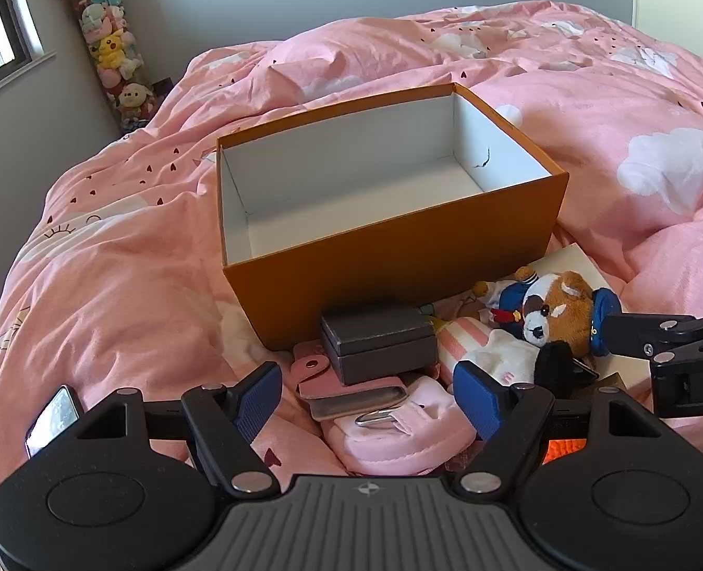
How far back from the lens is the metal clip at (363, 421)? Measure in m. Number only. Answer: 0.254
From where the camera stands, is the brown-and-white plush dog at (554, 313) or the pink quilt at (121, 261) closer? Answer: brown-and-white plush dog
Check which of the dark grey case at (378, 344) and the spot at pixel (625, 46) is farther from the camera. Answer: spot at pixel (625, 46)
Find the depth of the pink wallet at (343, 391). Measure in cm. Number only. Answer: 26.8
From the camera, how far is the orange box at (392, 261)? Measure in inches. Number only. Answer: 12.0
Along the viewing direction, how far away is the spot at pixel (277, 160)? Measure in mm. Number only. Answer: 439
